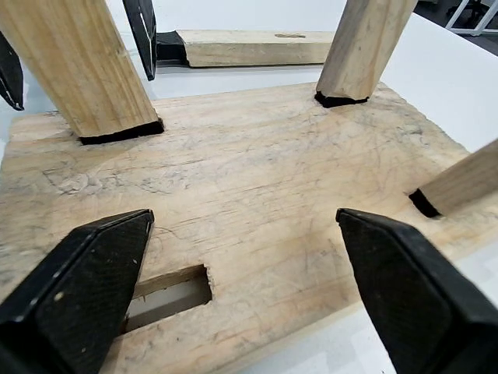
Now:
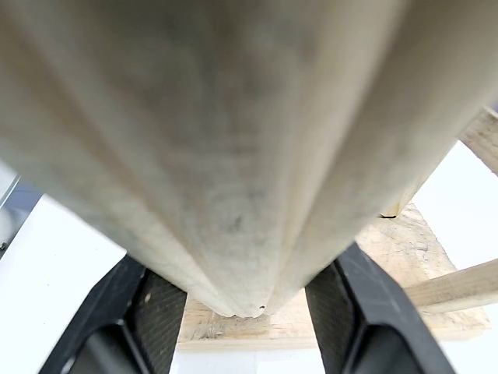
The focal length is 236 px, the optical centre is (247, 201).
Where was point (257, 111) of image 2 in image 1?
out of view
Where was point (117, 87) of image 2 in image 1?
out of view
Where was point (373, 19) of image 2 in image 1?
out of view
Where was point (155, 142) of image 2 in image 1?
out of view
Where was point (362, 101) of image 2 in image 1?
out of view
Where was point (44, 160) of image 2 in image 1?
out of view
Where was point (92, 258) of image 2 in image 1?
out of view
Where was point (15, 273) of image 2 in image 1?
out of view
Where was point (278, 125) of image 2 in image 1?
out of view
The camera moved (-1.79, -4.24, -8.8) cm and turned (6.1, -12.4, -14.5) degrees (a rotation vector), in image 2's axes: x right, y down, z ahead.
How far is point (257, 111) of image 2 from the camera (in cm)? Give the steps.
Same point in image 1: out of view, so can't triangulate
Estimated depth ~ 3.3 cm
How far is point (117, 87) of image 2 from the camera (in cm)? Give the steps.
Same point in image 1: out of view, so can't triangulate
Estimated depth ~ 3.1 cm
